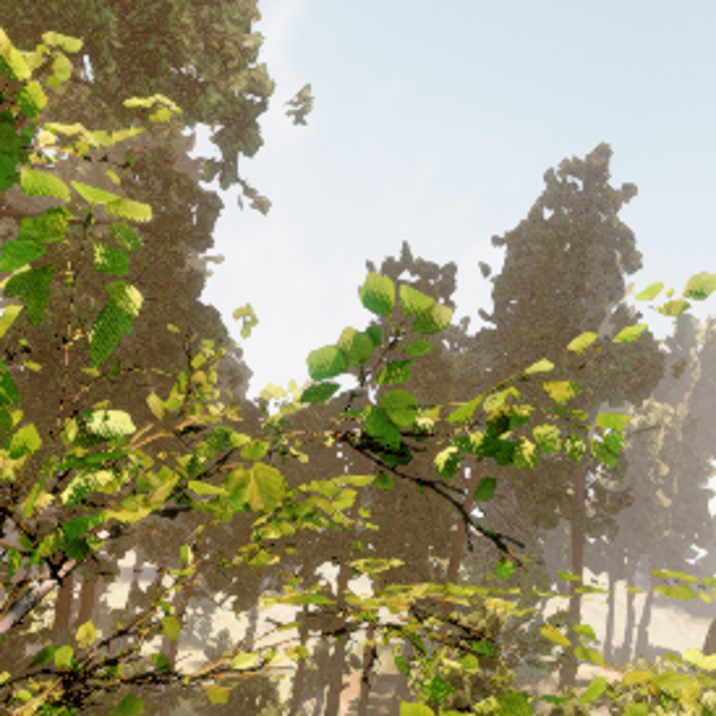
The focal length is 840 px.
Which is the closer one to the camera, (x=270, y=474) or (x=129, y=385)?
(x=270, y=474)

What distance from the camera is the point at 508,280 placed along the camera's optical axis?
2504 inches

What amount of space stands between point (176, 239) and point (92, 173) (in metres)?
39.7

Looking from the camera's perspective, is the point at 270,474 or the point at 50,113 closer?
the point at 270,474

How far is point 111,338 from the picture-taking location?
458 centimetres

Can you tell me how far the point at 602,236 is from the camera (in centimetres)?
7547

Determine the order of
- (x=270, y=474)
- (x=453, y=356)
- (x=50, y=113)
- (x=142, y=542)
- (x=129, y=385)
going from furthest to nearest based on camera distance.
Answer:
(x=453, y=356) > (x=142, y=542) > (x=50, y=113) > (x=129, y=385) > (x=270, y=474)

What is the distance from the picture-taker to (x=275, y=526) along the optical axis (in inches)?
427

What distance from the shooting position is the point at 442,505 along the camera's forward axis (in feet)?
182

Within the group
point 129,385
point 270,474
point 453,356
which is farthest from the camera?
point 453,356

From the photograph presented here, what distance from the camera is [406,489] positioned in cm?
5625

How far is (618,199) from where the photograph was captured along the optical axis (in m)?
74.6

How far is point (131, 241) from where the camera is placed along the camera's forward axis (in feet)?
13.8

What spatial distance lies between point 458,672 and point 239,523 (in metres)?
24.2

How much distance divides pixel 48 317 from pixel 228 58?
45.7 ft

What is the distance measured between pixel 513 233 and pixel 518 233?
2809 mm

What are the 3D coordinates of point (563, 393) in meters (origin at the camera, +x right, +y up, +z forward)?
(1.22, -0.20, 4.88)

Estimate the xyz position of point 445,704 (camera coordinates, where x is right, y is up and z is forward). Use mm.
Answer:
(3410, -13854, 31828)

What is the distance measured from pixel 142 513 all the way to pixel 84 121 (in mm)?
45759

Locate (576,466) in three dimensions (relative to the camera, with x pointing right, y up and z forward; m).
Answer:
(15.87, -7.72, 58.85)

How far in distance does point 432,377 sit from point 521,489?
13.3 m

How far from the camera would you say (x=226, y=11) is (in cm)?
4157
